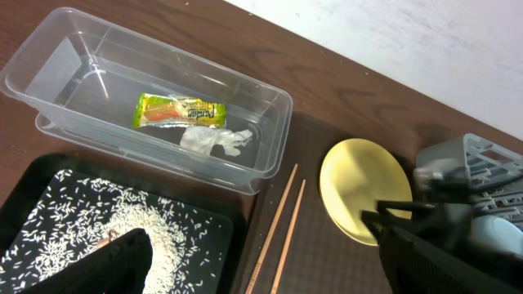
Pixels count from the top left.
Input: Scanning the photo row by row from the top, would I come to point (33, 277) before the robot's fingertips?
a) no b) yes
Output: a) no
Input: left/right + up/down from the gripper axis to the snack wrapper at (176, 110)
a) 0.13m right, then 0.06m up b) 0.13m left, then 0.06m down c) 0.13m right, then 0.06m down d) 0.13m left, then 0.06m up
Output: b) 0.13m left, then 0.06m down
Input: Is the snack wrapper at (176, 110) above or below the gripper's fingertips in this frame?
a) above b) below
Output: a) above
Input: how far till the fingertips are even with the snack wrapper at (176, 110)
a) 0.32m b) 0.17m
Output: a) 0.32m
